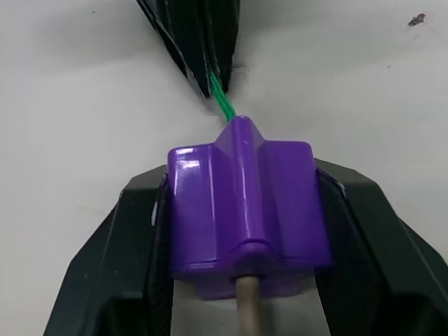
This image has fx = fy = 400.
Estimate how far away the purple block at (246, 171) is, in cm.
7.8
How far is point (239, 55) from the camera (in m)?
0.124
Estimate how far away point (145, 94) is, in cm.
12.0
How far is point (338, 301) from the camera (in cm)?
7.2
